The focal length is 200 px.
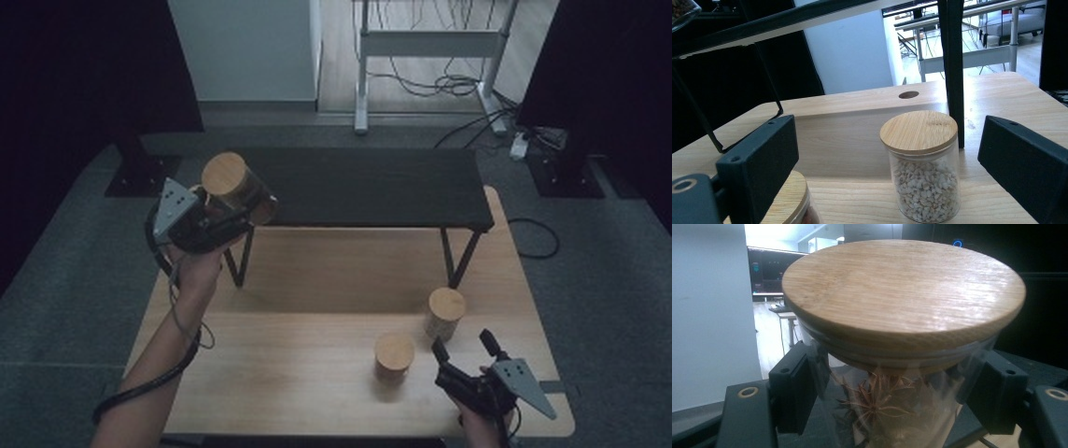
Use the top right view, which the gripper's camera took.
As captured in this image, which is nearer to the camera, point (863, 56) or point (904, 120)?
point (904, 120)

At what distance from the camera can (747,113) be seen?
0.679 m

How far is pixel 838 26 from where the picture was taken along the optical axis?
1906mm

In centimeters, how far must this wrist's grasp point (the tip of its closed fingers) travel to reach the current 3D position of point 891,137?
6.4

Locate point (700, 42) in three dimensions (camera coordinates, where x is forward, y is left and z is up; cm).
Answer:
(32.3, 27.0, 11.3)

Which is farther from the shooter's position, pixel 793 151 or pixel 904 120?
pixel 904 120

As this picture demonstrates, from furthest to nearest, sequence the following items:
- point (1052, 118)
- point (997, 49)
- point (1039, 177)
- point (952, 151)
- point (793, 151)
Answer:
point (997, 49)
point (1052, 118)
point (952, 151)
point (793, 151)
point (1039, 177)

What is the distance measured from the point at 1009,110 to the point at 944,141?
0.284 m

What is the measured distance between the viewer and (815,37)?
196.8 cm

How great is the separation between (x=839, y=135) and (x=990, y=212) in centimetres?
28.7

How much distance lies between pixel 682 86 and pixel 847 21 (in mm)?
1725

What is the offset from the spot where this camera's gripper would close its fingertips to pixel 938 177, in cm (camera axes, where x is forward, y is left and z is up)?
(5.4, -4.8, -4.5)

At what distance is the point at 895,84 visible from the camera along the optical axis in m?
2.155

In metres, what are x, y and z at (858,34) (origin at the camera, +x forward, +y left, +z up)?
(1.911, 0.103, 0.737)

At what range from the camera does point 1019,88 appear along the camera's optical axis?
435mm

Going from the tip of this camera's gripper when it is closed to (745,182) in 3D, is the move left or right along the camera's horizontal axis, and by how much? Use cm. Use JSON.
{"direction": "left", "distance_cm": 4.5}

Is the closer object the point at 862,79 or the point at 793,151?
the point at 793,151

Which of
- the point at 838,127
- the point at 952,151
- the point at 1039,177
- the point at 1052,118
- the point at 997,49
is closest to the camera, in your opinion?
the point at 1039,177

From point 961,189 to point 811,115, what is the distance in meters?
0.426

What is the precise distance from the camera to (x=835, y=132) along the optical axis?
1.396 ft

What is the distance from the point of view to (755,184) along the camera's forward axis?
0.062 m

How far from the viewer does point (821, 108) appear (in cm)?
58.4

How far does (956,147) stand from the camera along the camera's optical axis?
171 millimetres

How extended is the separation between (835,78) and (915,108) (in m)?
1.727

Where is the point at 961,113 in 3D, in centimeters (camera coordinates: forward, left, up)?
(23.8, -10.9, 0.0)

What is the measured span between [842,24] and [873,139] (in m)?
1.779

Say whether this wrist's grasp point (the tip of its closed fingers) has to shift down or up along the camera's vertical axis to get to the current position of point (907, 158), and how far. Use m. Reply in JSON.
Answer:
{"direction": "down", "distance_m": 0.027}
